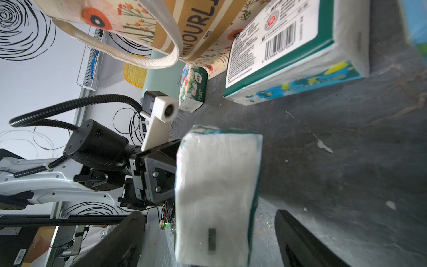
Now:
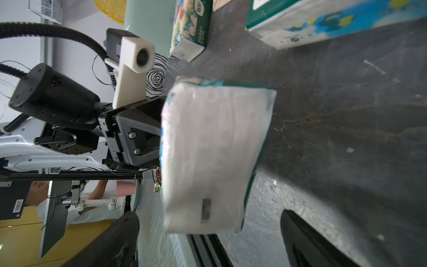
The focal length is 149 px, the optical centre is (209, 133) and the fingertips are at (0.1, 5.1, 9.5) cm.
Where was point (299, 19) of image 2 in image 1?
[248, 93]
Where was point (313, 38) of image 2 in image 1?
[260, 100]
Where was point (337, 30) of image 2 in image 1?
[268, 97]
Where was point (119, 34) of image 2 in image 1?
[153, 95]
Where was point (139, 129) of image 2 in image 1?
[162, 168]
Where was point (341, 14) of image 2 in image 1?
[265, 91]
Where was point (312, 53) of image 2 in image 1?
[263, 107]
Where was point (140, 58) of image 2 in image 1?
[167, 111]
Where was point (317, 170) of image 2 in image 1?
[274, 177]
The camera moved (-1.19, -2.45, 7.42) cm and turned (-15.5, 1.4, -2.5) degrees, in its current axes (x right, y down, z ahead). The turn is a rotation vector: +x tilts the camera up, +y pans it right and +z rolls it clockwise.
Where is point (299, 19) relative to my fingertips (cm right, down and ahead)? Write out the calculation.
Match in image 1: (248, 93)
Lens distortion: small
Without the rotation = (248, 93) rotated by (15.5, -1.4, 2.5) degrees = (251, 48)
Shift in x = 251 - 299 = -48 px
Pixels from centre = 251 - 209 = 42 px
Depth = (focal length · move right - pixels from centre · move ahead) / shift = (149 · (-1.19) - 42 · 7.42) / (-48) = (-177.31 - 311.64) / (-48) = -488.95 / (-48) = 10.2 cm
Right of the camera ≈ 6.2 cm
Down from the camera ≈ -7.3 cm
From the fingertips = (right, down, depth) - fingertips = (6.2, -7.3, 10.2) - (0.1, 5.1, 9.5) = (6.1, -12.4, 0.7) cm
Would the fingertips close on that exact spot? no
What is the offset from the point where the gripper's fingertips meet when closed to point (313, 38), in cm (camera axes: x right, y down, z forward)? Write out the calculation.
Match in image 1: (260, 100)
Lens distortion: small
Without the rotation = (260, 100) rotated by (15.5, -1.4, 2.5) degrees = (263, 57)
Shift in x = 263 - 313 = -50 px
Pixels from centre = 263 - 209 = 54 px
Depth = (focal length · move right - pixels from centre · move ahead) / shift = (149 · (-1.19) - 54 · 7.42) / (-50) = (-177.31 - 400.68) / (-50) = -577.99 / (-50) = 11.6 cm
Right of the camera ≈ 8.1 cm
Down from the camera ≈ -6.9 cm
From the fingertips = (right, down, depth) - fingertips = (8.1, -6.9, 11.6) - (0.1, 5.1, 9.5) = (8.0, -12.0, 2.1) cm
Would the fingertips close on that exact spot? no
